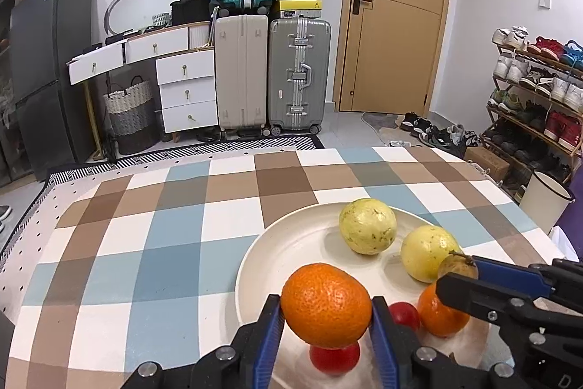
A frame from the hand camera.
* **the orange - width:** 4.2 centimetres
